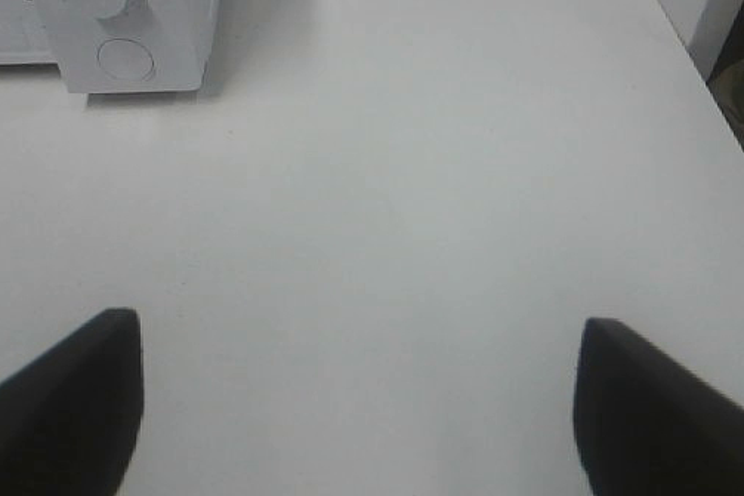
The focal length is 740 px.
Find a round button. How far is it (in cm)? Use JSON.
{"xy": [123, 59], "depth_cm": 49.6}
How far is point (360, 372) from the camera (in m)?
0.388
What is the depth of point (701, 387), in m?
0.095
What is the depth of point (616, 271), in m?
0.430
